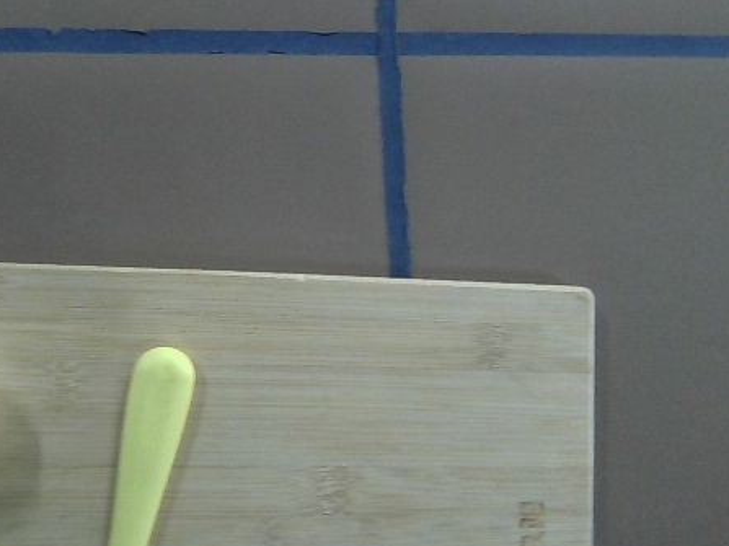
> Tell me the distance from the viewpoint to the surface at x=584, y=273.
approx. 0.329 m
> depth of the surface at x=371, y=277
approx. 0.300 m
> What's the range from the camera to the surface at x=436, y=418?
approx. 0.303 m
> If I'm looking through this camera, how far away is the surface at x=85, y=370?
approx. 0.277 m
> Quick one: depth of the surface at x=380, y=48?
approx. 0.316 m
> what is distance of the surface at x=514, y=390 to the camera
approx. 0.310 m
